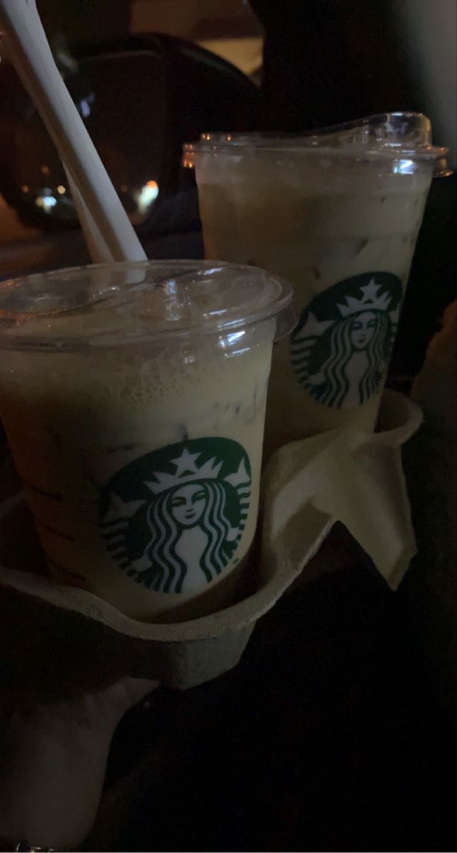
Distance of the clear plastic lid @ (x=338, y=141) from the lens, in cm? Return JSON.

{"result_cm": 33.2}

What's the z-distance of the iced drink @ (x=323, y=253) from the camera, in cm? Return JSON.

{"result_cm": 31.3}

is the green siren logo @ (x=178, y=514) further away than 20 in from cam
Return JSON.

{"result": false}

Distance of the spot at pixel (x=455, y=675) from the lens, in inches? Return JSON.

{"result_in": 15.2}

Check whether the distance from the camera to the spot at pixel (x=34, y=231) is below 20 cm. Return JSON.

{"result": false}

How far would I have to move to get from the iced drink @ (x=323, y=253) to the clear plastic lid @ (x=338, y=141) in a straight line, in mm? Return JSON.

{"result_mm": 52}

